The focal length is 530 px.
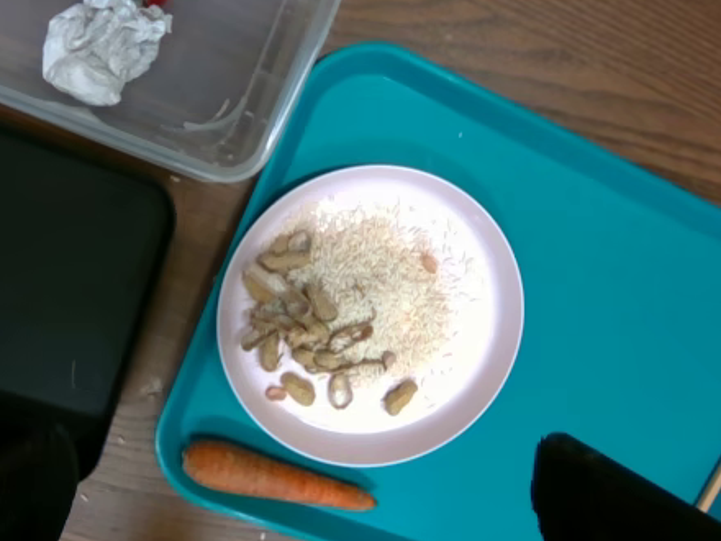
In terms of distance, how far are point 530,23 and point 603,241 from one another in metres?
0.146

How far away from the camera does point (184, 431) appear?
0.329 meters

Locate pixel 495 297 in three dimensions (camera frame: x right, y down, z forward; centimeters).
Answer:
(8.4, 1.7, 34.5)

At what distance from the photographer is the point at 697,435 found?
1.342 feet

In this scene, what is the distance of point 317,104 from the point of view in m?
0.309

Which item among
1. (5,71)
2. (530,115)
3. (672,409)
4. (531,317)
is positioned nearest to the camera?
(5,71)

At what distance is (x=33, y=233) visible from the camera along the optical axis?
0.287m

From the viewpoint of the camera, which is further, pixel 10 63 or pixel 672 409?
pixel 672 409

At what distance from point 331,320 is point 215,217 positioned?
9.3cm

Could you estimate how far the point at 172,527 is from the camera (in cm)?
34.2

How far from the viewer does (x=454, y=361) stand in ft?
1.156

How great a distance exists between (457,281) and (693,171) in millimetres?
176

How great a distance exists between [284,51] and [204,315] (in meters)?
0.159

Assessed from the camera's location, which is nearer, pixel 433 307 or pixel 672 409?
pixel 433 307

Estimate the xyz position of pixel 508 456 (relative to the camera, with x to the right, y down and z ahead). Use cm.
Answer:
(10.1, 12.9, 38.0)

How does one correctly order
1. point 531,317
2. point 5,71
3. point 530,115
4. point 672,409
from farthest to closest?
point 672,409, point 531,317, point 530,115, point 5,71

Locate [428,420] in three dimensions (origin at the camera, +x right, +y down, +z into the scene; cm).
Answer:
(4.3, 9.7, 35.2)

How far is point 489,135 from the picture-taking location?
33.5 cm

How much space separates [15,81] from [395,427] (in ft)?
0.998

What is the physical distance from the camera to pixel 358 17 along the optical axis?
1.009 feet

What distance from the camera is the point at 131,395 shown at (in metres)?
0.321

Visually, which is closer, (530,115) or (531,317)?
(530,115)

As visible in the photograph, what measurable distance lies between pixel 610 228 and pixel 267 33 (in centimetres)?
24.9
